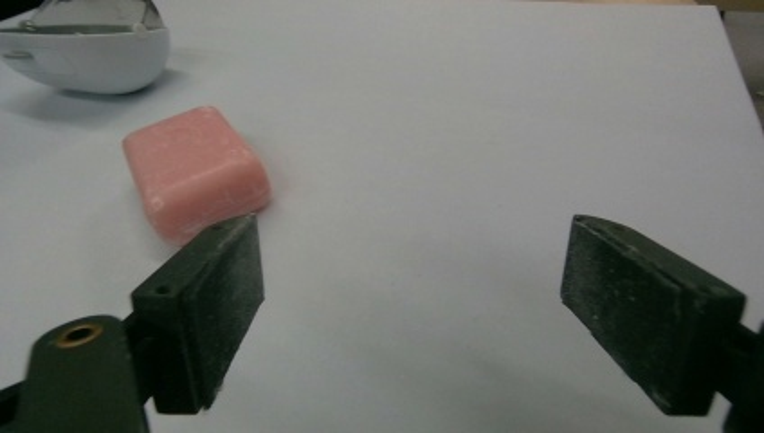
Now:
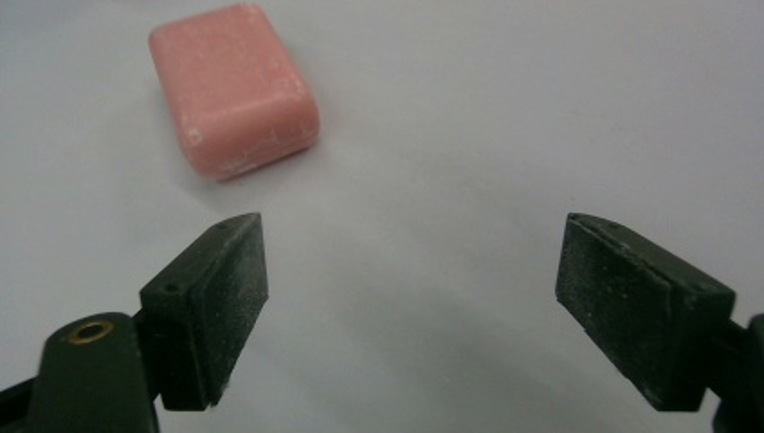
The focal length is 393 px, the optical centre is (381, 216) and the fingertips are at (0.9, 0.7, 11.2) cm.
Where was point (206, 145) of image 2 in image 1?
[167, 209]
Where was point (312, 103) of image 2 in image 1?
[259, 166]
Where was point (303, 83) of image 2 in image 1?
[250, 152]
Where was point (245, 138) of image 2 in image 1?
[202, 200]
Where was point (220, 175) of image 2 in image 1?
[183, 238]
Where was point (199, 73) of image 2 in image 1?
[162, 157]
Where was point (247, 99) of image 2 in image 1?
[203, 169]
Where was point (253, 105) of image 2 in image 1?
[207, 173]
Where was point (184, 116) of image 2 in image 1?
[149, 189]
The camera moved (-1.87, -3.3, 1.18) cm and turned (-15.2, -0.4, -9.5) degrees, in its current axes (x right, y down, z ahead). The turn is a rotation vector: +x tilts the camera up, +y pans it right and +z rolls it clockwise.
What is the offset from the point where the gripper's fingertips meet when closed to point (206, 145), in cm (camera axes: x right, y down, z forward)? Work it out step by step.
Match in image 1: (167, 209)
Lens distortion: small
Without the rotation = (167, 209) rotated by (15.2, 0.4, 9.5) degrees = (172, 65)
Shift in y = 65 − 145 = -80 px
Pixels from centre = 65 − 216 = -151 px
Depth = (focal length × move down − pixels from centre × move ahead) / shift = (393 × (-3.3) − (-151) × 1.18) / (-80) = (-1296.9 − (-178.18)) / (-80) = -1118.72 / (-80) = 14.0 cm
Right of the camera = (x − centre x) × depth / focal length = (206 − 381) × 14.0 / 393 = -6.2 cm
Down from the camera = (y − centre y) × depth / focal length = (145 − 216) × 14.0 / 393 = -2.5 cm
Offset = (right, down, depth) − fingertips = (-6.2, -2.5, 14.0) − (0.9, 0.7, 11.2) = (-7.1, -3.2, 2.8) cm
Between the fingers? no
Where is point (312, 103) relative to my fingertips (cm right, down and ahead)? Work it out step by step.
Match in image 1: (259, 166)
Lens distortion: small
Without the rotation = (259, 166) rotated by (15.2, 0.4, 9.5) degrees = (272, 33)
Shift in y = 33 − 103 = -70 px
Pixels from centre = 33 − 216 = -183 px
Depth = (focal length × move down − pixels from centre × move ahead) / shift = (393 × (-3.3) − (-183) × 1.18) / (-70) = (-1296.9 − (-215.94)) / (-70) = -1080.96 / (-70) = 15.4 cm
Right of the camera = (x − centre x) × depth / focal length = (312 − 381) × 15.4 / 393 = -2.7 cm
Down from the camera = (y − centre y) × depth / focal length = (103 − 216) × 15.4 / 393 = -4.4 cm
Offset = (right, down, depth) − fingertips = (-2.7, -4.4, 15.4) − (0.9, 0.7, 11.2) = (-3.6, -5.1, 4.2) cm
Between the fingers? no
